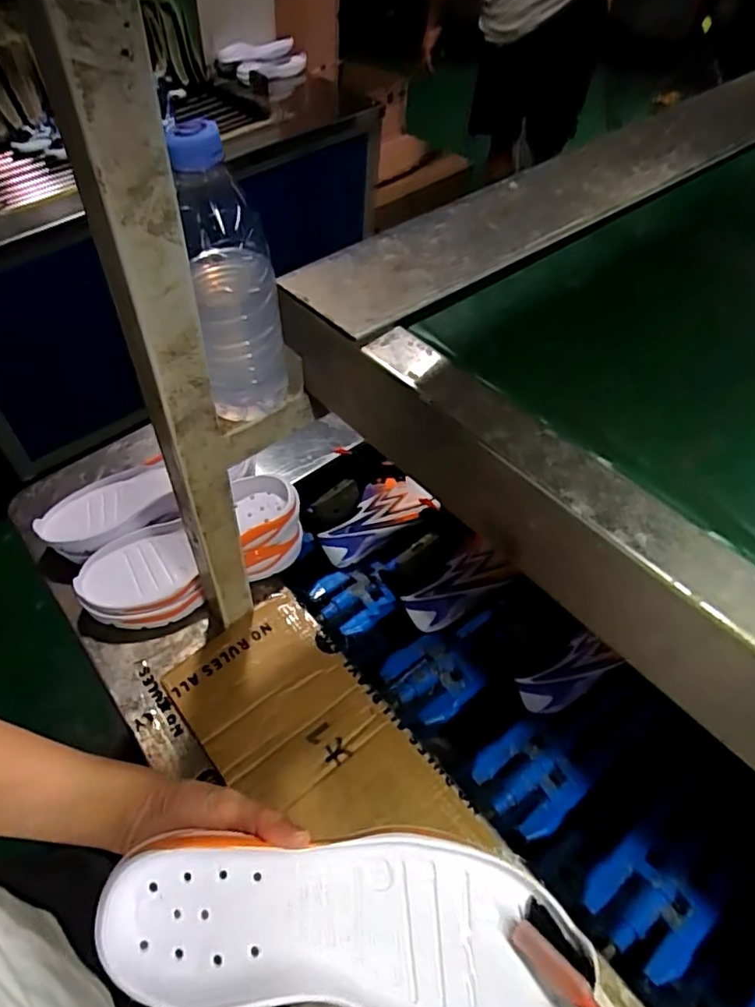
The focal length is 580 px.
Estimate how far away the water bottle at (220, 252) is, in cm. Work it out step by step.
Edge pixels: (203, 118), (256, 421)
Physical size ≈ 21.2 cm
Size in the image = √((256 - 203)² + (421 - 118)²) = 308 px
Depth = focal length × physical size / size in the image = 580 × 21.2 / 308 = 39.9 cm
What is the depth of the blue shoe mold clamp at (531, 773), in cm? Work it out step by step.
Edge pixels: (492, 742), (558, 829)
Physical size ≈ 11.4 cm
Size in the image = √((558 - 492)² + (829 - 742)²) = 109 px
Depth = focal length × physical size / size in the image = 580 × 11.4 / 109 = 60.7 cm
